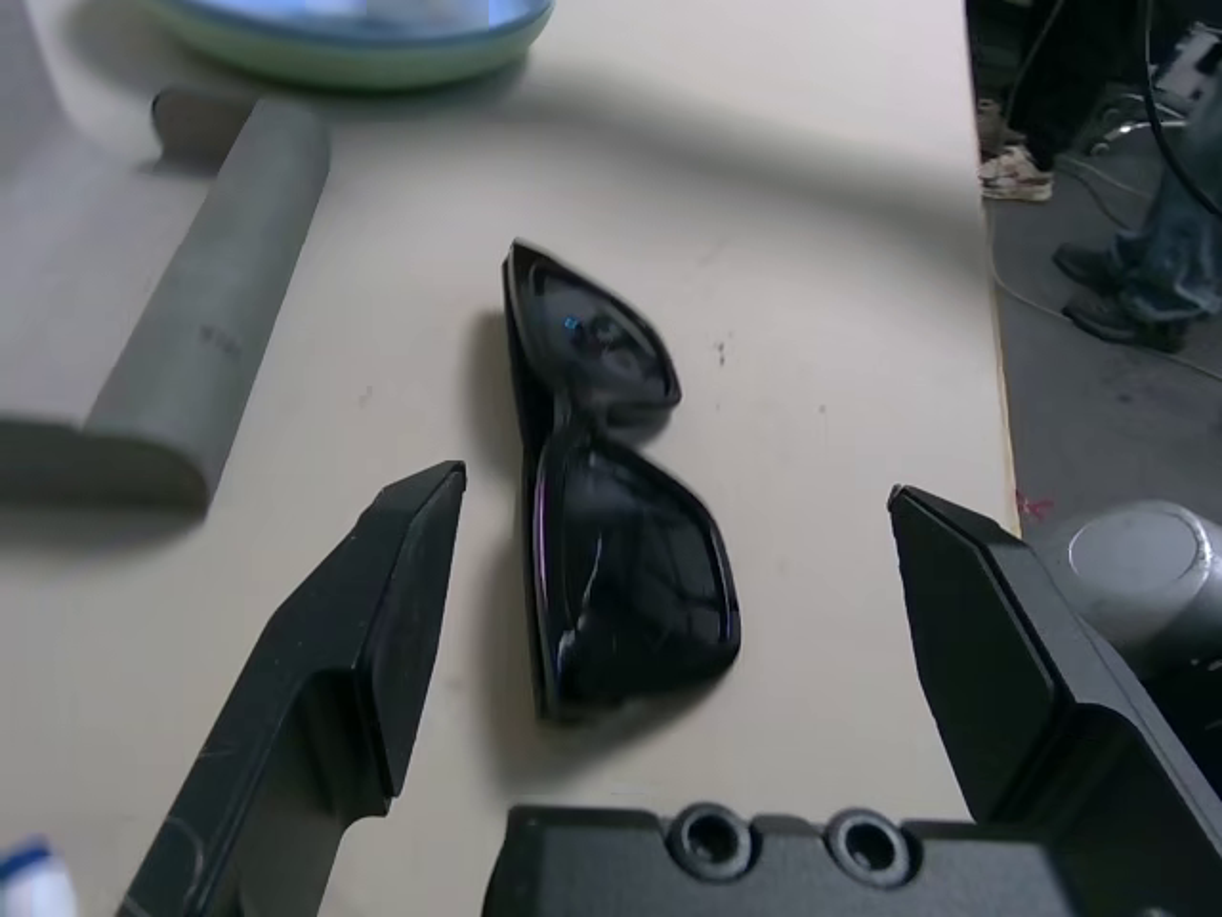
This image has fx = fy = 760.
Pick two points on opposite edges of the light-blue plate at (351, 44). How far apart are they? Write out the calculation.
Real size ≈ 14.2 cm
Edge pixels: (189, 44), (529, 44)
Size in pixels = 529 - 189 = 340 px
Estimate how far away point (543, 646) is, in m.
0.151
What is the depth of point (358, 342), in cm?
22.6
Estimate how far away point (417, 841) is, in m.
0.143
